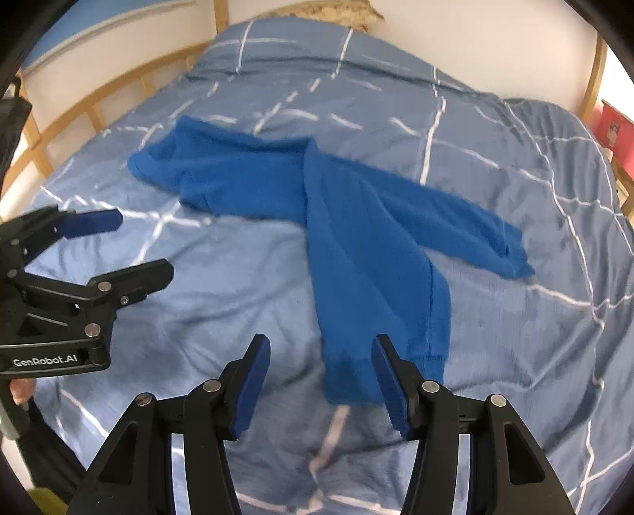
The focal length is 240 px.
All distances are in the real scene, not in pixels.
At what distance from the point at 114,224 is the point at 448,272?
1.012 feet

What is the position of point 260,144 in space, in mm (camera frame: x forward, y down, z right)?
(326, -194, -91)

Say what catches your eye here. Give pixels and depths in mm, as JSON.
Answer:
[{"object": "duvet", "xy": [515, 356], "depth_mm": 168}, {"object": "pants", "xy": [340, 222], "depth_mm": 244}]

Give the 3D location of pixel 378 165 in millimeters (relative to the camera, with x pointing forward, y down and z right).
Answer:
(333, -160, 86)

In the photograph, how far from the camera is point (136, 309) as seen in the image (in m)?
0.201

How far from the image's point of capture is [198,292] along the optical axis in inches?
8.81

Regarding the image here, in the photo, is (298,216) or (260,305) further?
(298,216)

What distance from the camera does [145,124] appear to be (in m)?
0.457

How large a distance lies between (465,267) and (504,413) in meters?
0.211

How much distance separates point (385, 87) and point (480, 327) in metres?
0.657

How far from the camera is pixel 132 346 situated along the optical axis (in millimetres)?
179

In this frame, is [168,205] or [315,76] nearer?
[168,205]

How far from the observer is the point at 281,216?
27.0 centimetres

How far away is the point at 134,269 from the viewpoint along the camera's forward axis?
0.096 m

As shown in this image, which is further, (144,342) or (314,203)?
(314,203)

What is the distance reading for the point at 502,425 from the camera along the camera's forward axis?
1.87 inches

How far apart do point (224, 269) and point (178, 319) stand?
0.071m

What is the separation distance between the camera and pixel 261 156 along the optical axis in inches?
11.73
